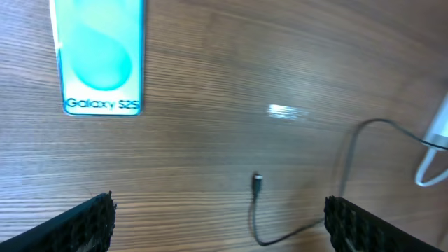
How much does the wrist need to advance for the fingertips to be even with the phone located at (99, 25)?
A: 206 mm
B: 71 mm
C: 101 mm
D: 145 mm
=> D: 145 mm
What's the planar correction from the current tool axis to the phone?
A: right by 109 mm, down by 65 mm
B: right by 109 mm, up by 65 mm
C: left by 109 mm, up by 65 mm
D: left by 109 mm, down by 65 mm
=> C: left by 109 mm, up by 65 mm
